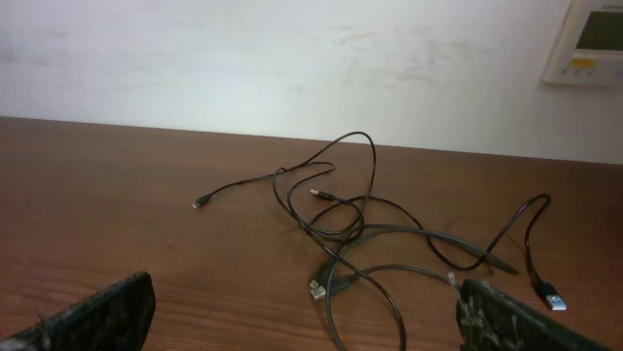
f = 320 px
Give me the direct distance from the white wall panel located at (589, 44) to the spot at pixel (119, 180). I need it in centimetres. Roughly is fine. Format: JSON
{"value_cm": 76}
How much distance separates the camera from the white wall panel located at (589, 44) (centimetres)? Roughly is fine. Format: JSON
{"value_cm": 50}
How far off is the spot at pixel (215, 312) from the spot at pixel (522, 264) (centimetres)? Roughly is fine. Format: JSON
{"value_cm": 33}
Tell which is farther away: the spot at pixel (119, 180) or the spot at pixel (104, 85). Format: JSON
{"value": "spot at pixel (104, 85)"}
Which sits further from the lens, the spot at pixel (522, 264) or the spot at pixel (215, 312)? Format: JSON
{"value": "spot at pixel (522, 264)"}
